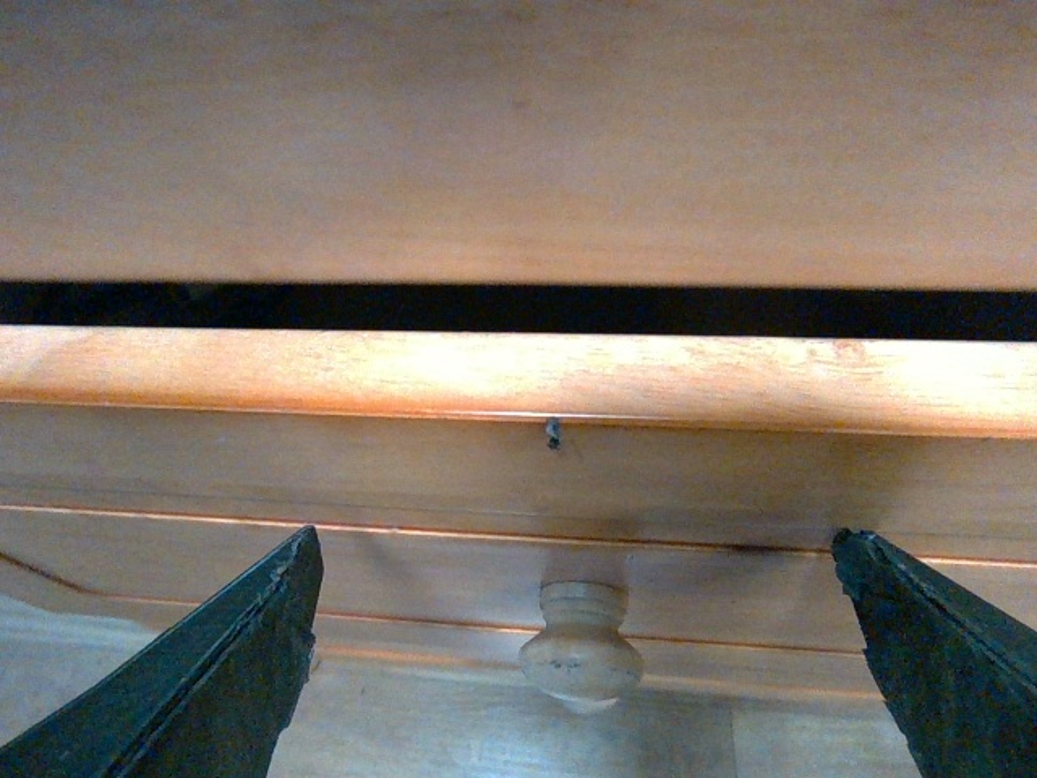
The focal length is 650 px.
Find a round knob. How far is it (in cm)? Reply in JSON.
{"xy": [577, 660], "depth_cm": 11.5}
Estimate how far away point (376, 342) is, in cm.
8.0
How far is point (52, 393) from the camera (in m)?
0.084
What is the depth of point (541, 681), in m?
0.119
